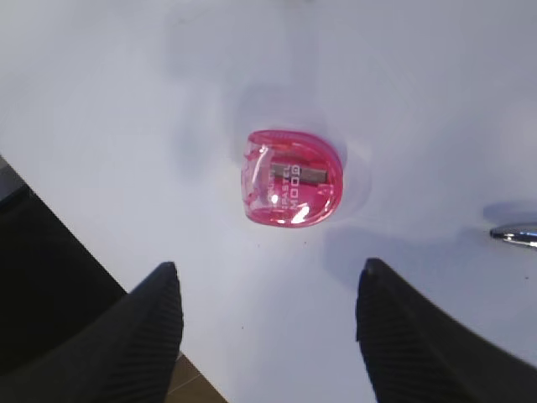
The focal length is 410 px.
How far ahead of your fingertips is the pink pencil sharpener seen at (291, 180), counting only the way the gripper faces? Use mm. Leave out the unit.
47
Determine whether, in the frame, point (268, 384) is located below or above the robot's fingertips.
below
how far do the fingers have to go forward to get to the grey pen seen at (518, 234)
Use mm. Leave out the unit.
36
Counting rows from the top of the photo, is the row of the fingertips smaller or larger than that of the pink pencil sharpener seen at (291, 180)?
larger
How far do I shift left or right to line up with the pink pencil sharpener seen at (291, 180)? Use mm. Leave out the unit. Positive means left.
-11
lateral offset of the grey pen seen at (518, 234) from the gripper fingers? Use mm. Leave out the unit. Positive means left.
-98
